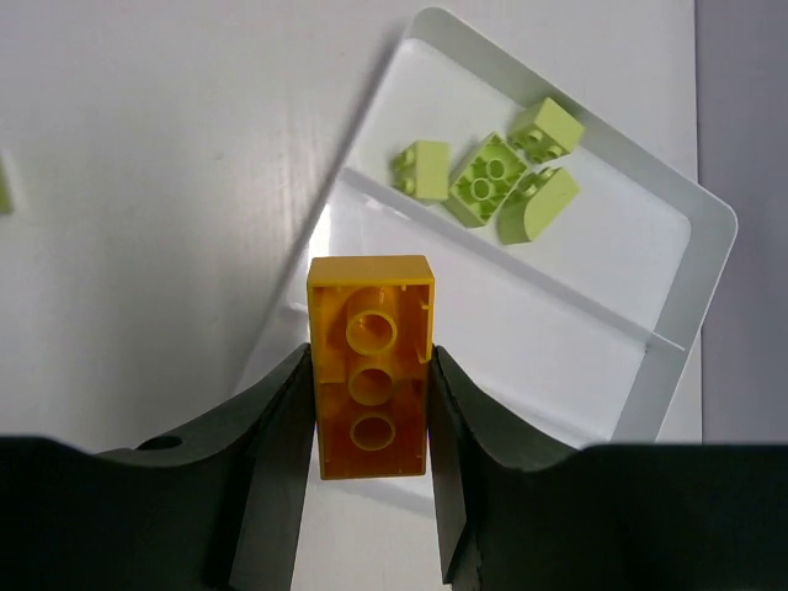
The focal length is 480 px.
What is the depth value of the curved green brick at column 543, row 193 (m)? Answer in JSON.
Answer: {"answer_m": 0.286}
What is the depth value of the tray at column 575, row 323 (m)? Answer in JSON.
Answer: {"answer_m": 0.337}
will need to grip the curved green brick at column 543, row 193, how wide is it
Report lengths in m. Answer in JSON.
Answer: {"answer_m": 0.030}
Figure out the length of the curved green brick at column 543, row 193. Report lengths in m. Answer in JSON.
Answer: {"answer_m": 0.055}
